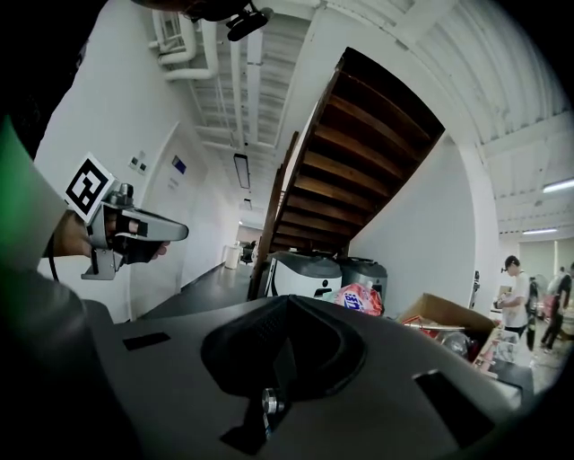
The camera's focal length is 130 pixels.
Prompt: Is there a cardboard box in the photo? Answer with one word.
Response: Yes

Prompt: How far does the camera sit from the wooden staircase at column 359, row 163, in meters? No need to be exact. Leave out the unit.
Response: 1.2

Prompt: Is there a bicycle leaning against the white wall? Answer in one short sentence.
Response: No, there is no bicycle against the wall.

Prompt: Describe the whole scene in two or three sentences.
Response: This is a wide-angle indoor view of a white-walled space with exposed pipes on the ceiling and a brown staircase seen from below. A hand on the left holds a grey device with a black-and-white square marker, while bins, a colourful plastic bag and an open cardboard box sit near the stairs. A corridor runs back on the left, and people are visible in the background on the right.

Prompt: Estimate the distance between the camera and the surface at column 186, row 166. In meters, please. No need to be exact. Leave out the unit.
Response: 1.4

Prompt: In terms of distance to the camera, which is greater: the surface at column 211, row 228 or the surface at column 188, row 257?
Response: surface at column 211, row 228

